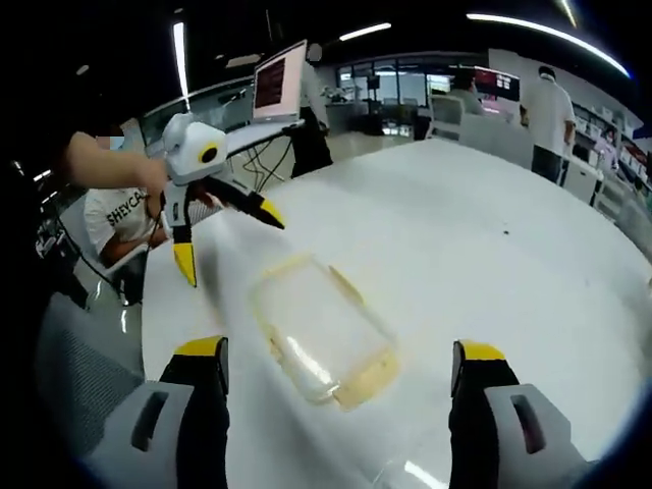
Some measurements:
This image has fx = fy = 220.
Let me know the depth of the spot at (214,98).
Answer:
Approximately 4126 millimetres.
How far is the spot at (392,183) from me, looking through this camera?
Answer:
Approximately 475 millimetres.
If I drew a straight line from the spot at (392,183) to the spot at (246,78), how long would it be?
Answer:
Approximately 6119 millimetres.
